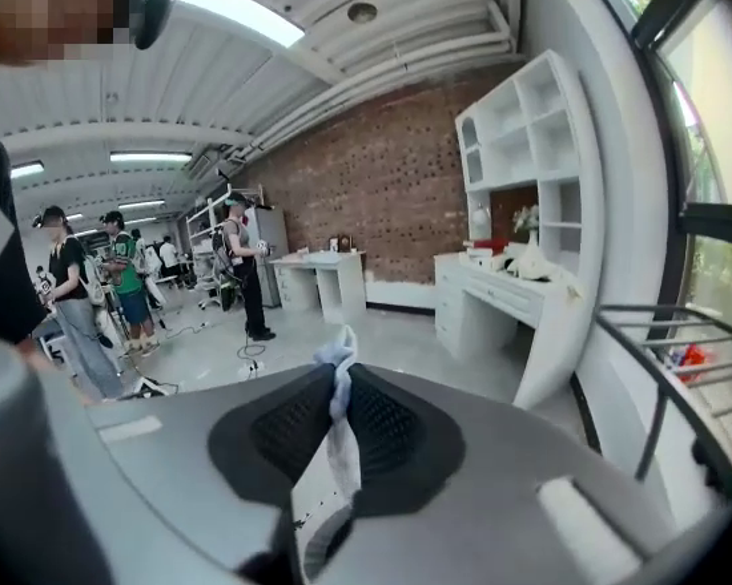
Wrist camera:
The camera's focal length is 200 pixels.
Q: the spot at (417, 351) vs the spot at (435, 331), which is further away
A: The spot at (435, 331)
Q: the spot at (282, 263) vs the spot at (253, 298), which is further away
A: The spot at (282, 263)
Q: How far apart are the spot at (435, 331) and the spot at (230, 125) in real space, point to point? A rough figure will do.
A: 4.1 metres
